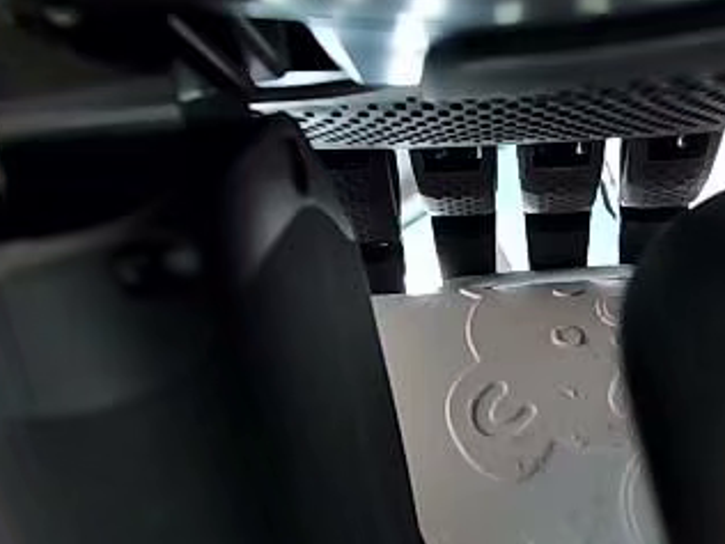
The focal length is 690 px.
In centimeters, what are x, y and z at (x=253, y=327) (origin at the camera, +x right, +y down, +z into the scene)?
(-0.8, 0.4, 5.4)

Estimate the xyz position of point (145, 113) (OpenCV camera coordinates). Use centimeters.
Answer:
(-1.5, -1.1, 5.6)

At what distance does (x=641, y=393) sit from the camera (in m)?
0.07

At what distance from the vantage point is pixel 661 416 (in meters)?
0.07

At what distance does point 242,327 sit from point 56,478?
0.01 meters

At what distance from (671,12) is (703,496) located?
4.3 cm

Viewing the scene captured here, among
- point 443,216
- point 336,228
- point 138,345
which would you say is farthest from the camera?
point 443,216

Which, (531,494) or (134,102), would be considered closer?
(134,102)

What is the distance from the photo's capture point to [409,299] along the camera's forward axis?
108 millimetres

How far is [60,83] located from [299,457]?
0.03 m

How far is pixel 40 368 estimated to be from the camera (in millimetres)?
48

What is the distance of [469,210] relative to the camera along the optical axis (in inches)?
5.16

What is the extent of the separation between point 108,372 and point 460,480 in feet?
0.17

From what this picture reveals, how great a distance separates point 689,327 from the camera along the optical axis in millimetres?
63

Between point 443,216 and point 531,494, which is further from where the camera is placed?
point 443,216

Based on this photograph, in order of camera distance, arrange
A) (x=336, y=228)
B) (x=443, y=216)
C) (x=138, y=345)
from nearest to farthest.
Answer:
(x=138, y=345), (x=336, y=228), (x=443, y=216)

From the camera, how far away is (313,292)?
6.2 centimetres

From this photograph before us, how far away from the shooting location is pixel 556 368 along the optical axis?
0.09m

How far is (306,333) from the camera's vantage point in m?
0.06

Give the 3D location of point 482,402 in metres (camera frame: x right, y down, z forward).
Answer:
(0.016, 0.018, 0.092)

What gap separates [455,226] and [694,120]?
0.05 m

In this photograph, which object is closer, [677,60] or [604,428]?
[677,60]

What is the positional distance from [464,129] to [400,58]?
1.12 inches
